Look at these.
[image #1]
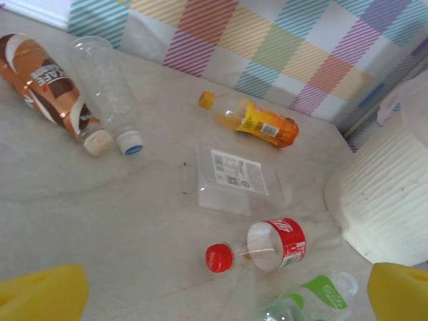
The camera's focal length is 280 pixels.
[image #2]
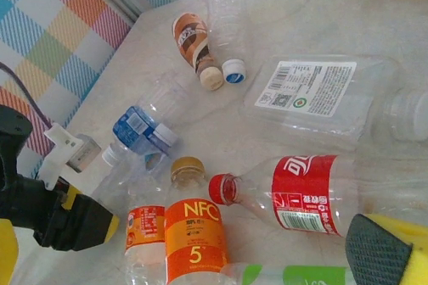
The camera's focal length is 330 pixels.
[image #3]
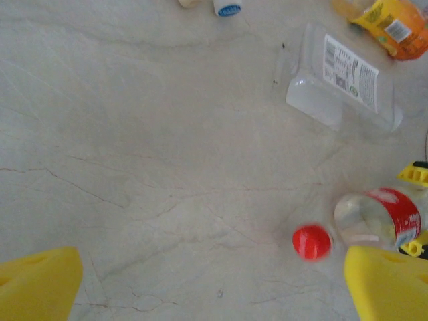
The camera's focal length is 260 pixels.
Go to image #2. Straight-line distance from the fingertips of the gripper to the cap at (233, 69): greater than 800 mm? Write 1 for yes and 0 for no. 0
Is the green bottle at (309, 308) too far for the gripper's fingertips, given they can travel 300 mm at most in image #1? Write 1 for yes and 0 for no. 0
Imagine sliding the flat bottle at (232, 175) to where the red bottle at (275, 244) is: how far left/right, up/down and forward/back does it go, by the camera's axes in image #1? right by 49 mm, down by 80 mm, back by 50 mm
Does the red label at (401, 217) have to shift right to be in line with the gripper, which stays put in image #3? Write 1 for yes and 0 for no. 0
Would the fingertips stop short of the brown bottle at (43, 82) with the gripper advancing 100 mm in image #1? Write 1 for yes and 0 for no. 1
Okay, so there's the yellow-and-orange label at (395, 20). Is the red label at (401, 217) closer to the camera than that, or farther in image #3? closer
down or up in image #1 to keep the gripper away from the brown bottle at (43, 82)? down
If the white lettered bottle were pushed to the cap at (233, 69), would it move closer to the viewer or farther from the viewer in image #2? farther
